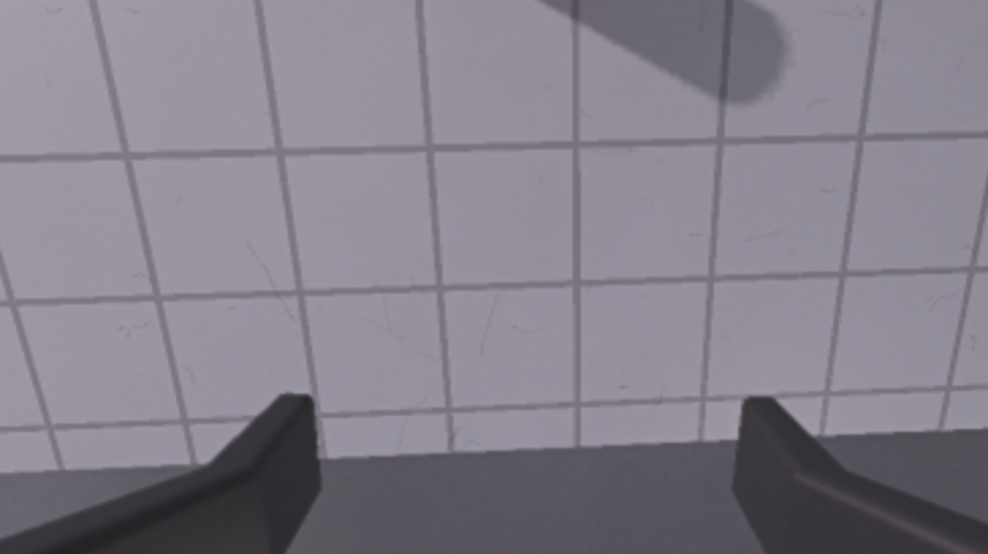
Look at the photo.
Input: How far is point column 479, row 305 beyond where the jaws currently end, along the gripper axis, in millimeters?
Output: Close to 110mm.
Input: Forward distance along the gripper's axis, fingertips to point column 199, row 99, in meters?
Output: 0.105m in the pointing direction.
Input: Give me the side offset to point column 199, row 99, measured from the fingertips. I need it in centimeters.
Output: My estimate is 10.1cm to the left.
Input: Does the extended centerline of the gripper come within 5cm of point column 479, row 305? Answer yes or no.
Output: Yes.
